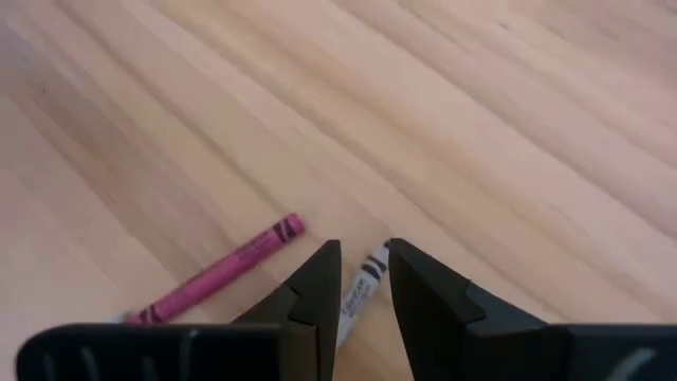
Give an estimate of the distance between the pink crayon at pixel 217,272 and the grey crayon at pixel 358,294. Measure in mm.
56 mm
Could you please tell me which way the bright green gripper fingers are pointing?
The gripper fingers are black, not green; they point up in the image.
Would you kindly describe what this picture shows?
A black gripper is positioned over a light wooden surface, with a white or grey crayon between its fingers and a pink crayon lying to the left.
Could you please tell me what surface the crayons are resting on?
A light wooden surface.
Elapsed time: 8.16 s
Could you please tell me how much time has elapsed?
8.16 s
